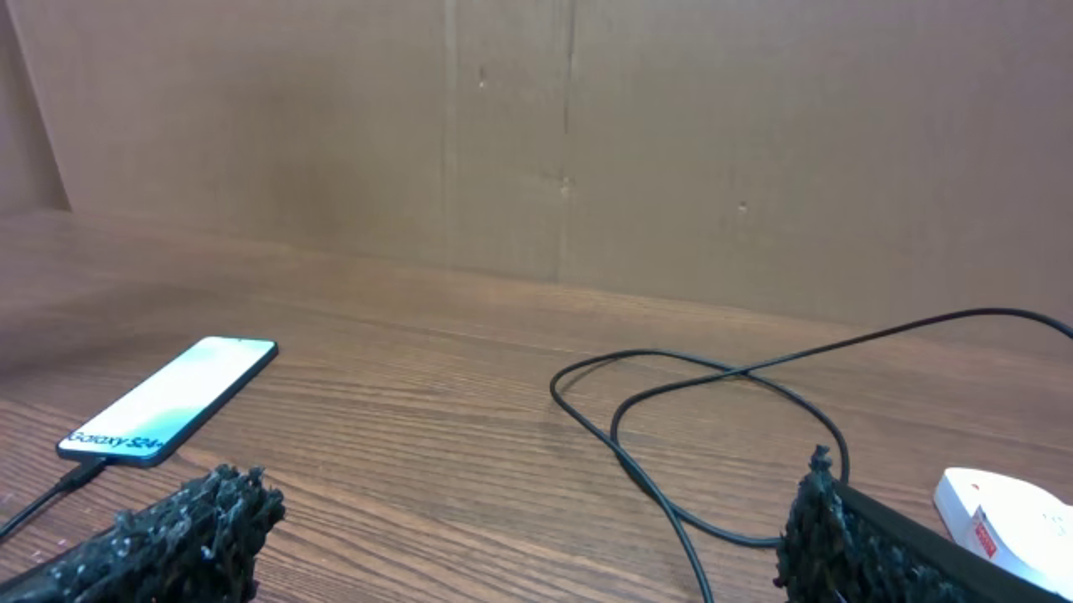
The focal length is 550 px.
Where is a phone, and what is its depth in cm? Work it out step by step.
Pixel: (151, 419)
Endpoints: (103, 456), (264, 340)
Size in pixels = √((264 - 103)² + (456 - 340)²) = 198 px
True size ≈ 15.3 cm
Distance from the camera = focal length × true size / size in pixels = 550 × 15.3 / 198 = 42.5 cm
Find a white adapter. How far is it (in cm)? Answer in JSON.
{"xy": [1008, 520], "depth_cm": 29.6}
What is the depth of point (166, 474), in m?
0.355
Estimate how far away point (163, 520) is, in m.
0.071
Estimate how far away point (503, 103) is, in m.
0.611
